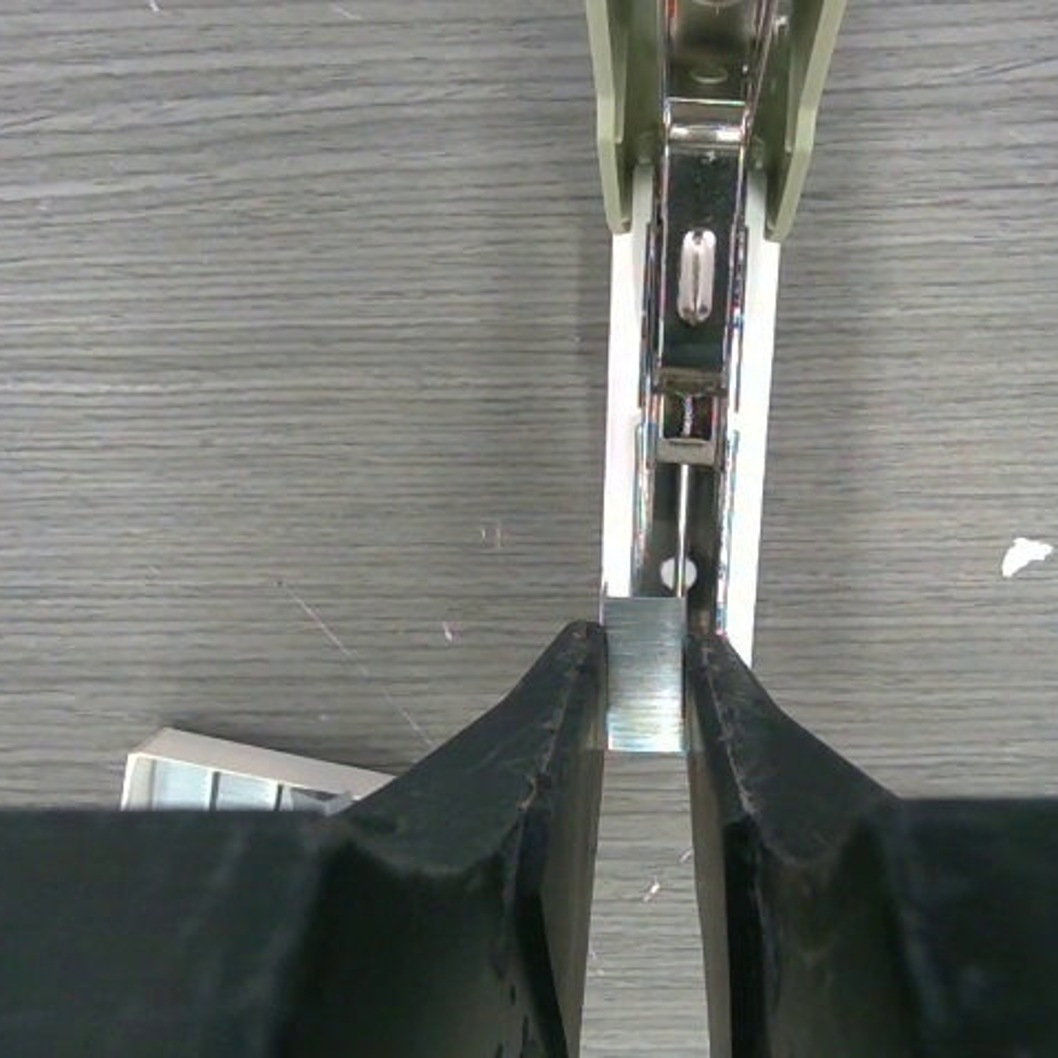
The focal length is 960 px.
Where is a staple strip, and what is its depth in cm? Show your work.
Location: (644, 640)
Edge pixels: (644, 598), (644, 754)
Size in the image = 754 - 598 = 156 px
Real size ~ 2.5 cm
Distance = focal length * real size / size in the image = 960 * 2.5 / 156 = 15.4 cm
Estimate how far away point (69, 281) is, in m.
0.18
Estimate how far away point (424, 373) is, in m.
0.18
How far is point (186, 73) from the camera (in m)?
0.17
